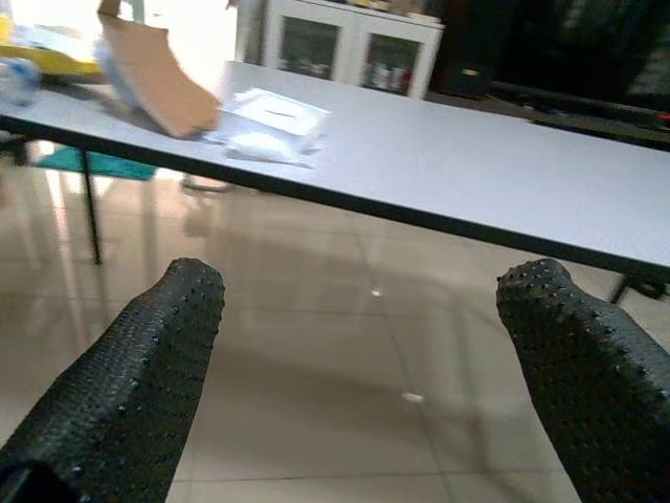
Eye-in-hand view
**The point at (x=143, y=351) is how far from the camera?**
Roughly 2.5 in.

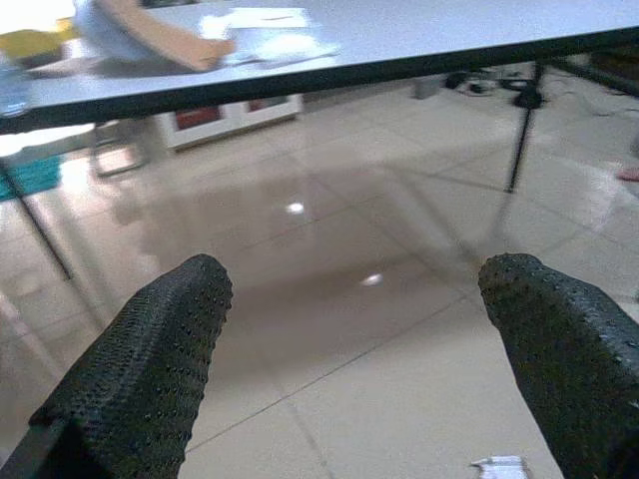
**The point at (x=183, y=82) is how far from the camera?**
Roughly 16.0 in.

